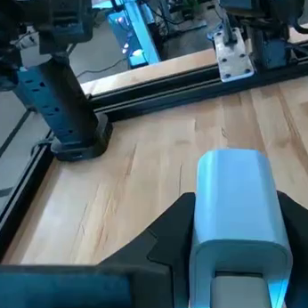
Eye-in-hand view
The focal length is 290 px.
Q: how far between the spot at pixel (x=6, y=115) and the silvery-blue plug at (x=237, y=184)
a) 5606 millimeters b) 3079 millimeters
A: b) 3079 millimeters
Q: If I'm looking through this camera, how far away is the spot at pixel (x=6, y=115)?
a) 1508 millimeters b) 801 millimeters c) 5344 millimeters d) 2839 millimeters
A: d) 2839 millimeters
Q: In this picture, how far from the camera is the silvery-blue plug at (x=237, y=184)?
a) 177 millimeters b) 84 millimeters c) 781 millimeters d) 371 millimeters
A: b) 84 millimeters
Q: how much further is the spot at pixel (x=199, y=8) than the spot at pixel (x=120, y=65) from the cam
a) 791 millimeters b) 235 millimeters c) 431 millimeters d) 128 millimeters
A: c) 431 millimeters
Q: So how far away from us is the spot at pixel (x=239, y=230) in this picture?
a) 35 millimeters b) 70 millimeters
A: b) 70 millimeters
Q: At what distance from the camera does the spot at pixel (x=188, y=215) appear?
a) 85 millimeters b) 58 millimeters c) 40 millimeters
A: a) 85 millimeters
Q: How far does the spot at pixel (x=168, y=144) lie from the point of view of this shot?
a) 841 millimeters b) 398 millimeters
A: b) 398 millimeters
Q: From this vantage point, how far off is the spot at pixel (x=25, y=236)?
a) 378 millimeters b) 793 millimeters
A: a) 378 millimeters
